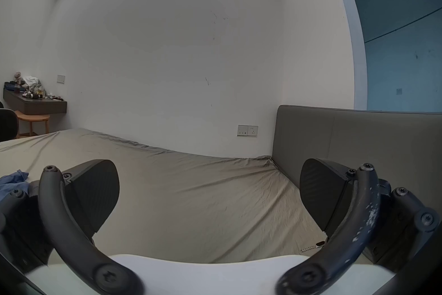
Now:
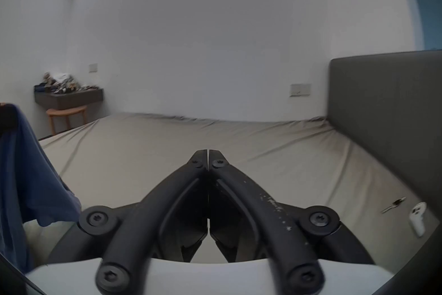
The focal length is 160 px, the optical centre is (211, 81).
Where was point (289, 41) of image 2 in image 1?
[241, 85]
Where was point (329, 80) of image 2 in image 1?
[276, 124]
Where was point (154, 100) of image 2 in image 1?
[112, 122]
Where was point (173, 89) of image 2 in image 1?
[130, 115]
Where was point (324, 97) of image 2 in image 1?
[271, 139]
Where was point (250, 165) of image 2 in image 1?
[185, 194]
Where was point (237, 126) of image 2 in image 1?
[184, 158]
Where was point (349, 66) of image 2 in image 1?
[293, 114]
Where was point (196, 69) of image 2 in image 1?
[152, 100]
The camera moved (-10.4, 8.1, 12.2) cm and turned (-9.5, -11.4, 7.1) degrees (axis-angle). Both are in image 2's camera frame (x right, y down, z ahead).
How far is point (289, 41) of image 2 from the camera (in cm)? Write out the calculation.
In image 1: (241, 85)
Lens distortion: too large to triangulate
Estimated depth ≈ 114.5 cm
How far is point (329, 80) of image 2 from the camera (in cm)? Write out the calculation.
In image 1: (276, 124)
Lens distortion: too large to triangulate
Estimated depth ≈ 103.6 cm
